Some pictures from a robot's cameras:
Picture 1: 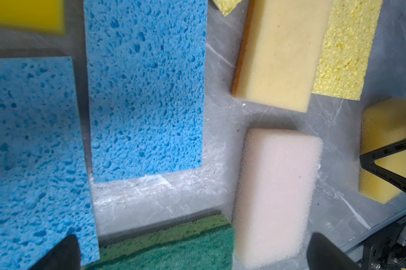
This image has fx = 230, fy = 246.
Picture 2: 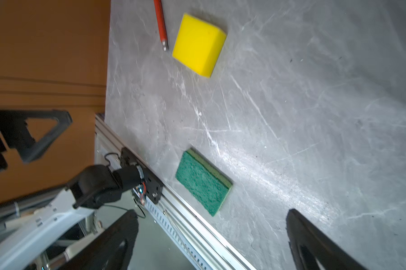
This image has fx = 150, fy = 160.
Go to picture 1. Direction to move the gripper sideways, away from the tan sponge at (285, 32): left.
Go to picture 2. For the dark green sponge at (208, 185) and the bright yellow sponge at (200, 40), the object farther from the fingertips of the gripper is the bright yellow sponge.
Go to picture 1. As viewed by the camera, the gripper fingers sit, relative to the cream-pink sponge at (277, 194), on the left.
